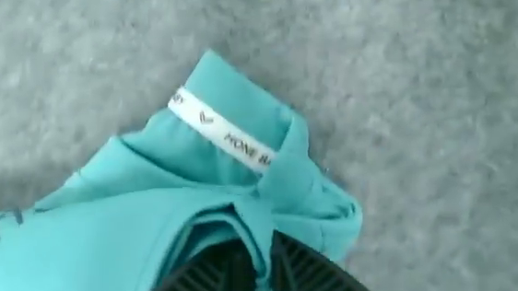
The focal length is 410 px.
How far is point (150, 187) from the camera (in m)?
0.151
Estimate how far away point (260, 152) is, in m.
0.154
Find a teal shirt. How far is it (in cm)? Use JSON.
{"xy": [77, 259], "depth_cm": 12.3}
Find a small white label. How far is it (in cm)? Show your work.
Pixel: (213, 126)
Endpoints: (173, 98), (268, 165)
Apparent size = √((268 - 173)² + (165 - 98)²) = 116 px
True size ≈ 4.4 cm
Distance from the camera = focal length · true size / apparent size = 410 · 4.4 / 116 = 15.6 cm
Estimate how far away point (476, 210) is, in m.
0.175
